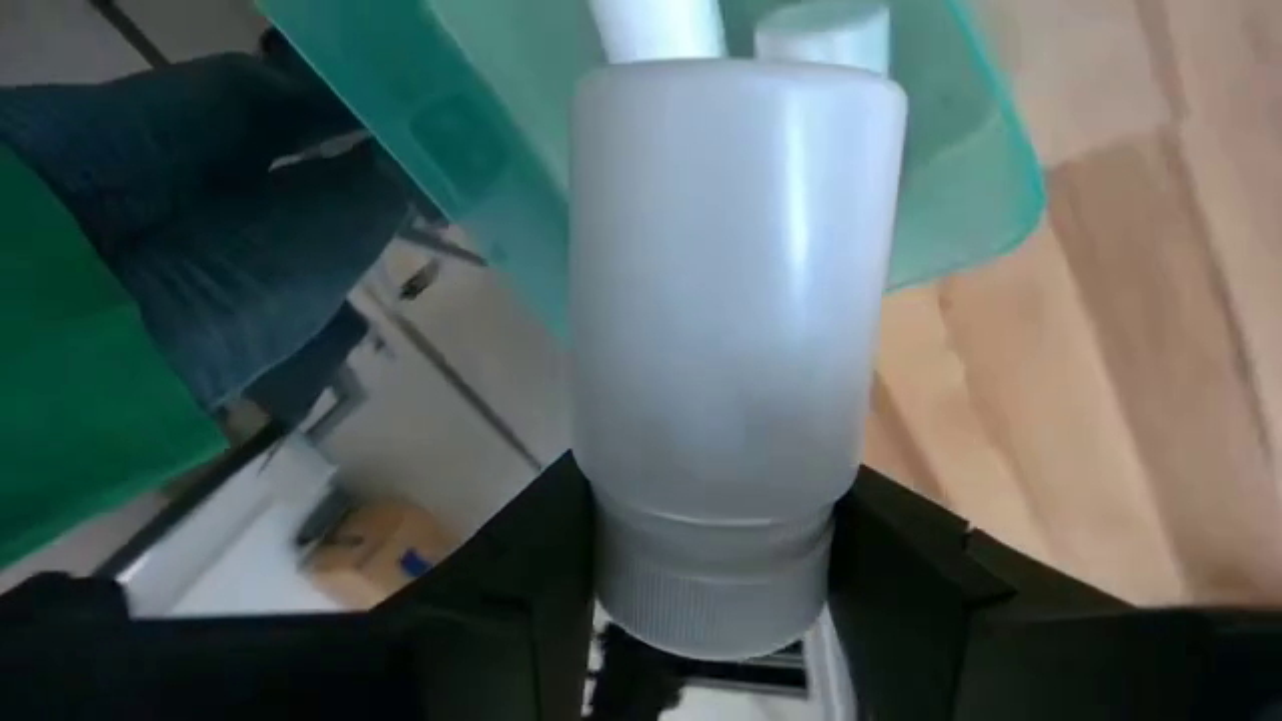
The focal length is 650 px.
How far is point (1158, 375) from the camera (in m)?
0.255
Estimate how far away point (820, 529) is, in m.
0.086
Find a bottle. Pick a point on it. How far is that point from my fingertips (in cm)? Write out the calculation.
Where the fingertips would meet: pixel (714, 471), depth ~ 10.9 cm
Bottle: pixel (736, 153), depth ~ 6.7 cm
Forward = object depth - fingertip depth = 6.7 - 10.9 = -4.2 cm
Right of the fingertips ~ -0.2 cm
Down from the fingertips ~ -4.0 cm
Straight-line distance = sqrt(forward**2 + right**2 + down**2) = sqrt((-4.2)**2 + (-0.2)**2 + (-4.0)**2) = 5.8 cm
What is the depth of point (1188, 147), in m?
0.202
